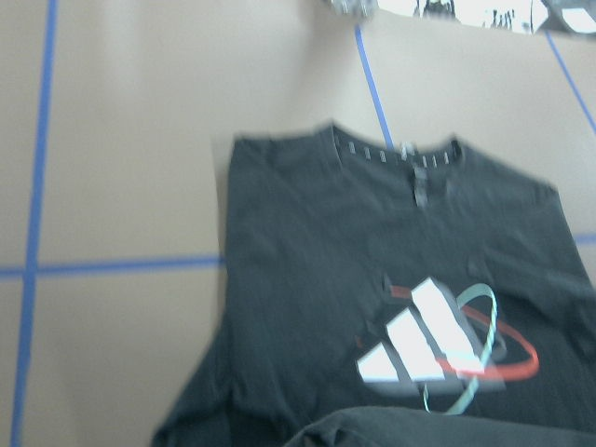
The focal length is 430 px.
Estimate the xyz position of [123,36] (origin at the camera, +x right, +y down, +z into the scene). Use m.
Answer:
(-0.211, -0.229, 0.522)

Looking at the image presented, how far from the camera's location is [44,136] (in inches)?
17.29

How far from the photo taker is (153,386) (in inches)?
14.50

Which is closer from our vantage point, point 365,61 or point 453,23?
point 365,61

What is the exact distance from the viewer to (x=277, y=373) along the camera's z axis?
394 millimetres

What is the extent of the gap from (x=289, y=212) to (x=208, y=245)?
94 millimetres

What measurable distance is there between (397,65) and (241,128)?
0.908ft

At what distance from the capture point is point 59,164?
430 mm

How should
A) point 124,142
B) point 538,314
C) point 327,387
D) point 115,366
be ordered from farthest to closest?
point 538,314 > point 124,142 > point 327,387 > point 115,366

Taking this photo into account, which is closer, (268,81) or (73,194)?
(73,194)

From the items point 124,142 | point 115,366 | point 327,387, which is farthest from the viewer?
point 124,142

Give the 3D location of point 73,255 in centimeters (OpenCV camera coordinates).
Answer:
(-20.6, 2.7, 39.7)

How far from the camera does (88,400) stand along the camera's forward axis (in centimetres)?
35.0

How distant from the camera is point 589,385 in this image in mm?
486

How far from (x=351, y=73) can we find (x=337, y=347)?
38.4 cm

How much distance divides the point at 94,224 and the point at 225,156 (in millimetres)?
157

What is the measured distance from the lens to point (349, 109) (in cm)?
57.8

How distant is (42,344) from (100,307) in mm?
51

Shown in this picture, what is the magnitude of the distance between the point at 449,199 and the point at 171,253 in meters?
0.346

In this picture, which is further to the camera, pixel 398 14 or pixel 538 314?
pixel 398 14

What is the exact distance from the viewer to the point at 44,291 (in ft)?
1.234

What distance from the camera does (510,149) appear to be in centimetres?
63.2

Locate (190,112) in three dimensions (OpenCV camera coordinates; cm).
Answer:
(-12.5, -13.2, 50.3)
